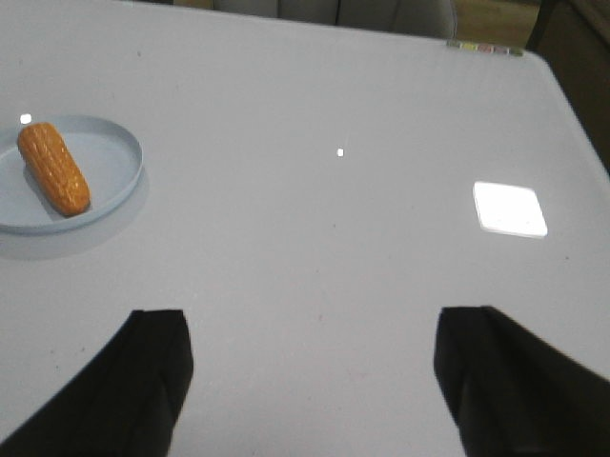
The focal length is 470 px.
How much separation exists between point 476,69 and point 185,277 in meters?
0.62

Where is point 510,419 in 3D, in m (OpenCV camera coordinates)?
(0.034, 0.033, 0.077)

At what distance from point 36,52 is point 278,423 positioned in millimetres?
664

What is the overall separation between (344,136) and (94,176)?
0.31 m

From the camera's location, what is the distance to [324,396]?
1.225 feet

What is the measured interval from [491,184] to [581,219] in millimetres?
107

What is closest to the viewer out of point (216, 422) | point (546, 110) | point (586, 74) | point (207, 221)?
point (216, 422)

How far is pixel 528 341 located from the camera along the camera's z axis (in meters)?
0.09

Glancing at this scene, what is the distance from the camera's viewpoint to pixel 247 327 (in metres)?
0.41

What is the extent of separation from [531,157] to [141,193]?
1.636 feet

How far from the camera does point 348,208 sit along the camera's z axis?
20.78 inches

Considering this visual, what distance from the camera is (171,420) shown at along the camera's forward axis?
0.10 metres

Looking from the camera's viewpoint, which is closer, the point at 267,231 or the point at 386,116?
the point at 267,231

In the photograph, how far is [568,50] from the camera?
140.6 cm

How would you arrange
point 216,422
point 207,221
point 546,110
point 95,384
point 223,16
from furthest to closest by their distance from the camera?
point 223,16 > point 546,110 > point 207,221 > point 216,422 > point 95,384

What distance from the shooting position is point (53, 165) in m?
0.48

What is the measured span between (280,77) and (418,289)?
421 millimetres

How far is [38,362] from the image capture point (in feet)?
1.23

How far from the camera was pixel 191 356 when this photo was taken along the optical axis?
0.364 ft

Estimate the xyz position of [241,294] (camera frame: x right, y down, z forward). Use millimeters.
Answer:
(-56, 72, 435)

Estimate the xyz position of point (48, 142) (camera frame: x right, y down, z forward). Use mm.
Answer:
(-269, -80, 503)

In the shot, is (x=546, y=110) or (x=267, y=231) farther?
(x=546, y=110)
